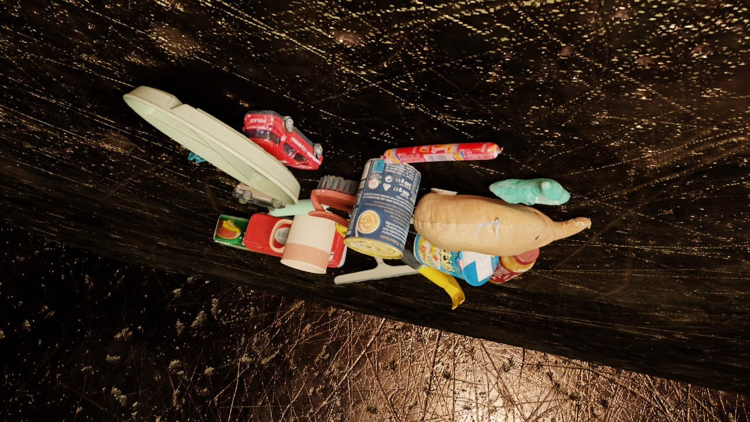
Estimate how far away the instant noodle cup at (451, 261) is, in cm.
85.0
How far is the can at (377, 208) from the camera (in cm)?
67.7
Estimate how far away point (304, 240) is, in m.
0.942
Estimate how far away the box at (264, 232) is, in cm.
106.6
